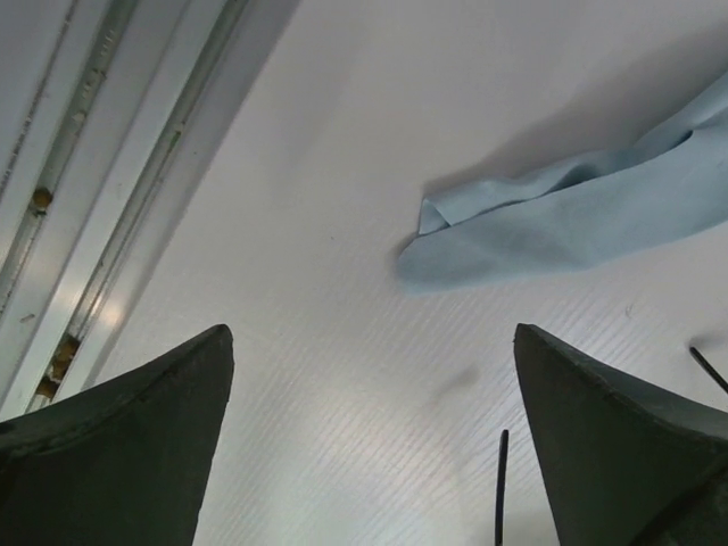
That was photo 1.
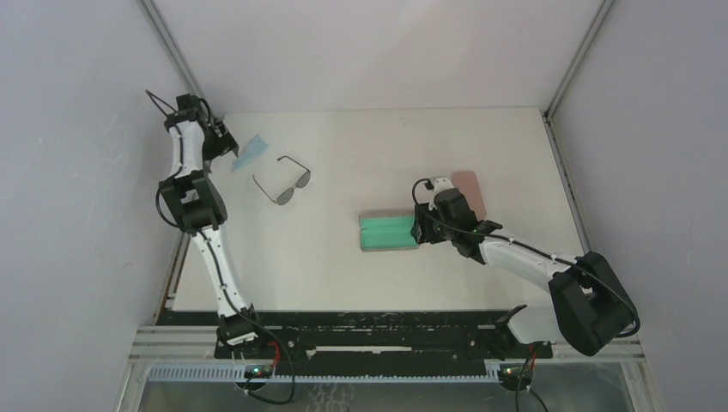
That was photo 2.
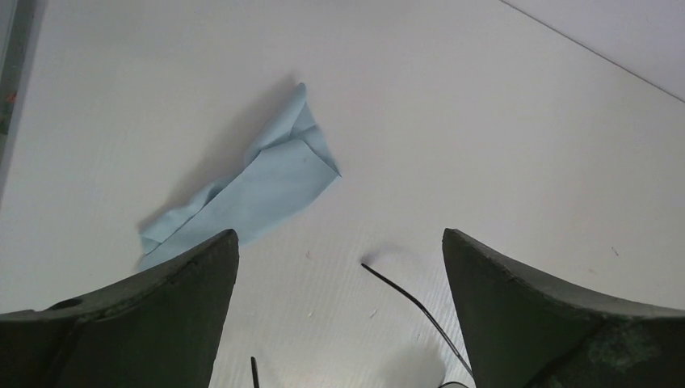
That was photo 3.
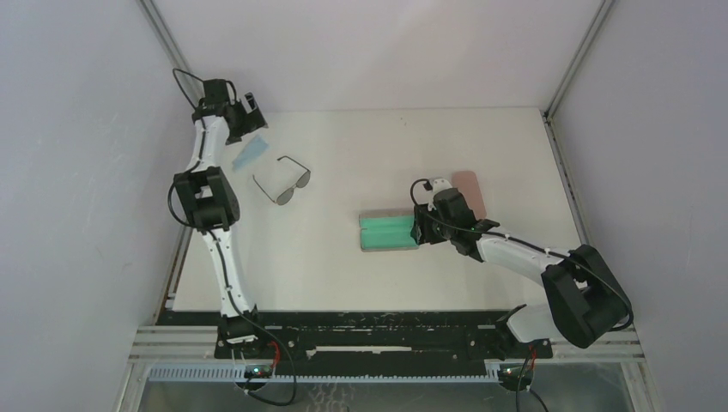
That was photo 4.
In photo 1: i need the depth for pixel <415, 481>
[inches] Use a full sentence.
Measured from the camera, pixel <415, 481> is 10 inches away.
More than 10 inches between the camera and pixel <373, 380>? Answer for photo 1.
No
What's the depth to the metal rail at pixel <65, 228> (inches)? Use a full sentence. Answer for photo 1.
The distance between the lens and the metal rail at pixel <65, 228> is 8 inches.
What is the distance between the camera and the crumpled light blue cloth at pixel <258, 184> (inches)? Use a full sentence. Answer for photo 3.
The camera is separated from the crumpled light blue cloth at pixel <258, 184> by 8 inches.
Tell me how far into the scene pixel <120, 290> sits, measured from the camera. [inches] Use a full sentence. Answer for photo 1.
Pixel <120, 290> has a depth from the camera of 8 inches.
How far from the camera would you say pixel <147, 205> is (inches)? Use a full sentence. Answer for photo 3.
Along the camera's viewing axis, pixel <147, 205> is 8 inches out.
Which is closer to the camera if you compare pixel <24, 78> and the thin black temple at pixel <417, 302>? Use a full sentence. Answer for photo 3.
Of the two, pixel <24, 78> and the thin black temple at pixel <417, 302>, the one nearest the camera is pixel <24, 78>.
